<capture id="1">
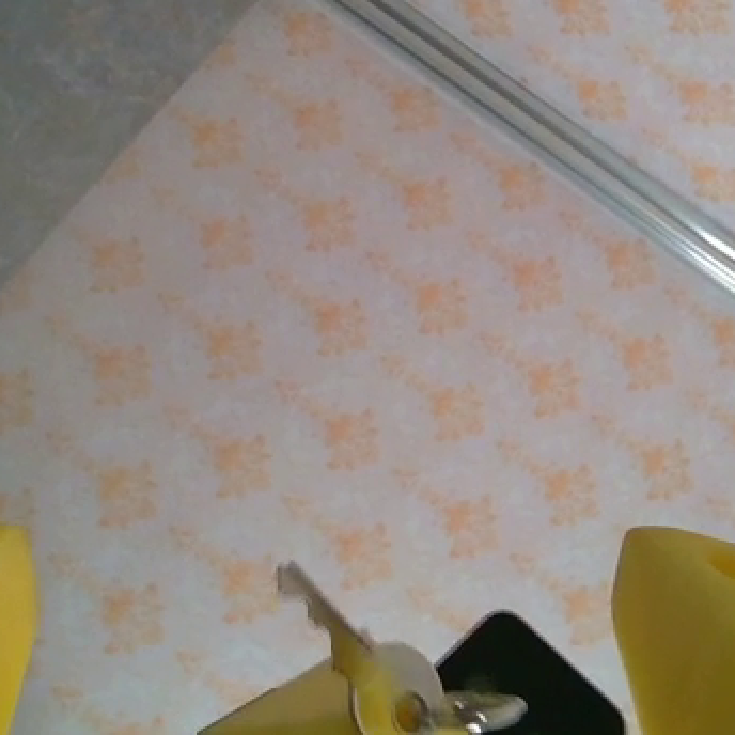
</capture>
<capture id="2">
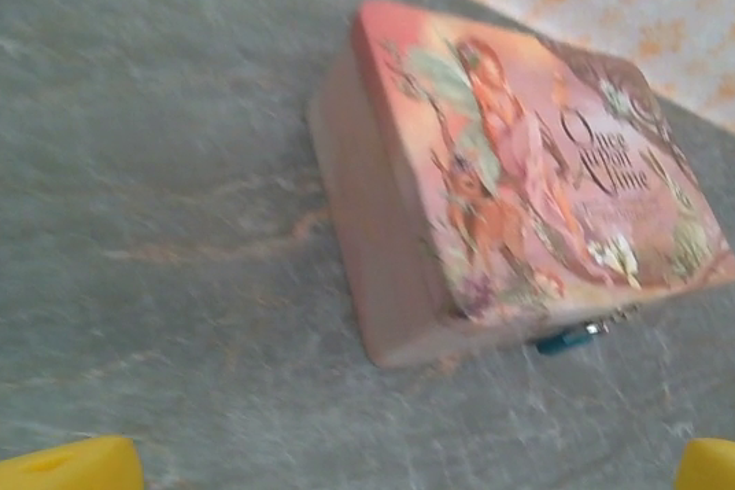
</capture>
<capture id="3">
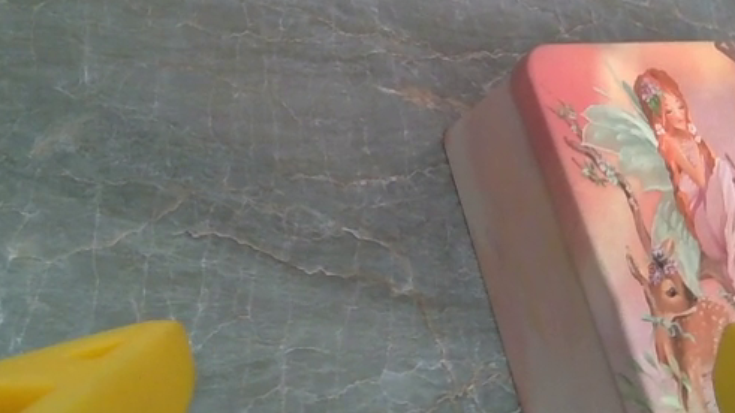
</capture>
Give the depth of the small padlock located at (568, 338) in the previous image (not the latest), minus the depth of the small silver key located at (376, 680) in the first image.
18.8 cm

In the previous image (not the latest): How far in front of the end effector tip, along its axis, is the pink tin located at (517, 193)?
18.9 cm

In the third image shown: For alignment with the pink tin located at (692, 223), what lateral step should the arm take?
10.2 cm right

